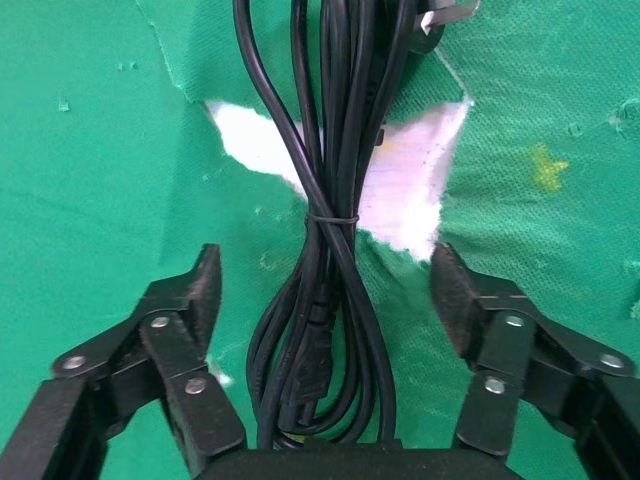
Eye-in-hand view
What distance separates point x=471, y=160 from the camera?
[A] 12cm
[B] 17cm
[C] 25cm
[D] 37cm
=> B
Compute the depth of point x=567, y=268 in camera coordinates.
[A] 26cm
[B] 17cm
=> B
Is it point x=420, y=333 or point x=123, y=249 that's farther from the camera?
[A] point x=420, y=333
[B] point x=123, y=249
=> B
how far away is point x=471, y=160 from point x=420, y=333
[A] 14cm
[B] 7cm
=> B
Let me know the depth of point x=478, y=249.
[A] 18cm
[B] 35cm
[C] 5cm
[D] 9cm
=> A
